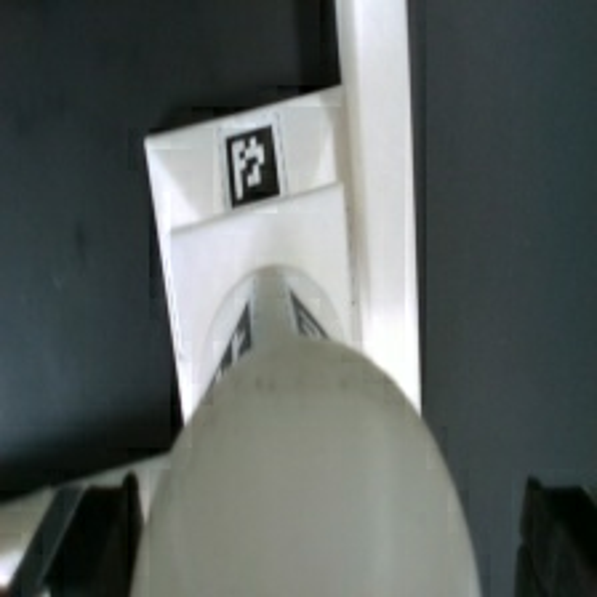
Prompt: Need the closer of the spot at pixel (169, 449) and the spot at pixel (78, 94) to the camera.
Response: The spot at pixel (78, 94)

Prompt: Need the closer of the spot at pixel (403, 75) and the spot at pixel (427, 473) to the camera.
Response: The spot at pixel (427, 473)

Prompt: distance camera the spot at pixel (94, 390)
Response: Approximately 19.5 centimeters

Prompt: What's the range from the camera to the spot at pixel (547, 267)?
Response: Approximately 21.8 centimeters

